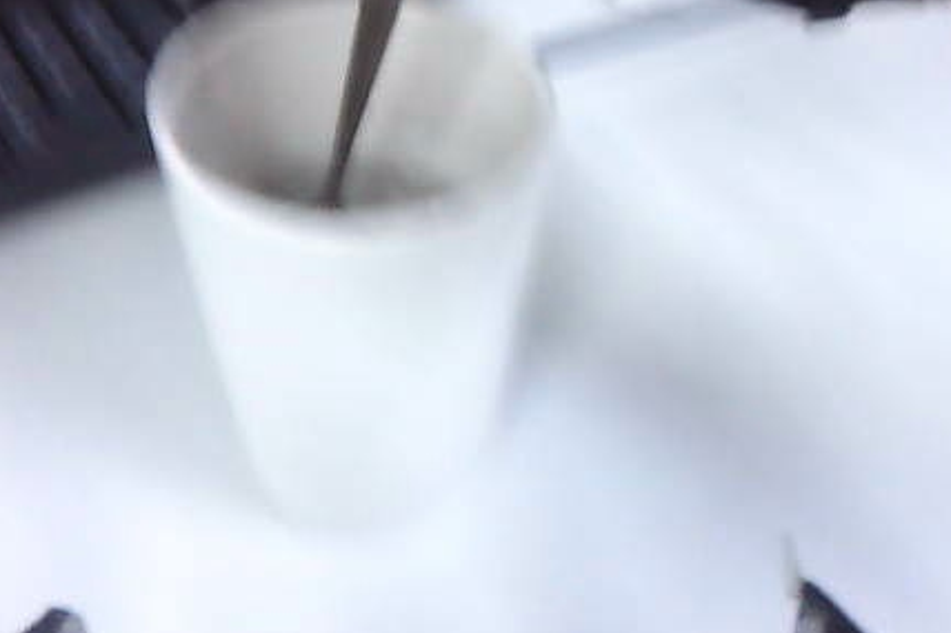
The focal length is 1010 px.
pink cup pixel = Pink cup not found
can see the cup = YES
